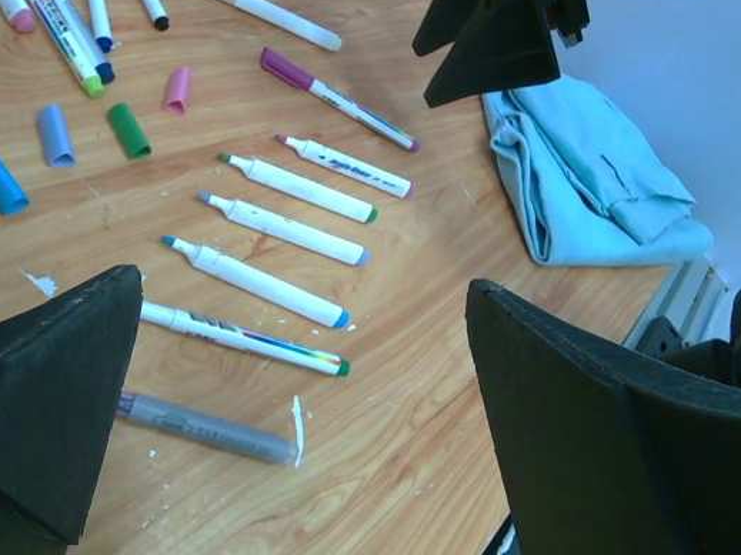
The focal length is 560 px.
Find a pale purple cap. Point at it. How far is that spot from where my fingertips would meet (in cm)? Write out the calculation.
Where the fingertips would meet: at (301, 287), depth ~ 14.9 cm
Pale purple cap: at (53, 126), depth ~ 27.2 cm
Forward = object depth - fingertip depth = 27.2 - 14.9 = 12.3 cm
Right of the fingertips ~ -12.2 cm
Down from the fingertips ~ -6.3 cm
Straight-line distance = sqrt(forward**2 + right**2 + down**2) = sqrt(12.3**2 + (-12.2)**2 + (-6.3)**2) = 18.4 cm
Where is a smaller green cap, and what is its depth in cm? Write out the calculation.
Location: (122, 120)
Opposite edges: (114, 105), (142, 157)
Size in pixels = sqrt((142 - 114)**2 + (157 - 105)**2) = 59 px
Physical size ~ 3.2 cm
Distance from the camera = focal length * physical size / size in pixels = 560 * 3.2 / 59 = 30.4 cm
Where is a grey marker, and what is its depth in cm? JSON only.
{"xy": [147, 411], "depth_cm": 23.1}
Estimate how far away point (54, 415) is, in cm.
10.0
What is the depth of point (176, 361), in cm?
25.8
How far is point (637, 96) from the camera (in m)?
0.670
